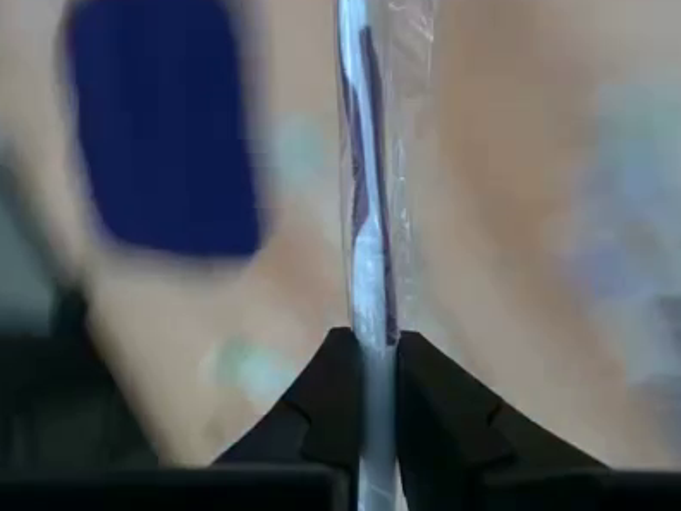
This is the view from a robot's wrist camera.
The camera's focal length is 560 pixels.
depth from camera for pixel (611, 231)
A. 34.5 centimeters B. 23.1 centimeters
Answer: B.
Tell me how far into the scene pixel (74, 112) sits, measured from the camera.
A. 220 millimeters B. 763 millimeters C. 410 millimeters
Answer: C.
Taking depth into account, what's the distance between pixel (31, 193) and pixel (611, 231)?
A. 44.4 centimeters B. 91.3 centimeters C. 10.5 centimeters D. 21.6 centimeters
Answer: A.
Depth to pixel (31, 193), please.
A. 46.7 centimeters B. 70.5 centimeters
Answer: A.
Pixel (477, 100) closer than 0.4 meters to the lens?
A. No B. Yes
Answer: B.
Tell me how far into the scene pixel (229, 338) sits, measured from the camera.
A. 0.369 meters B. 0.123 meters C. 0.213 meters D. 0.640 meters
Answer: A.
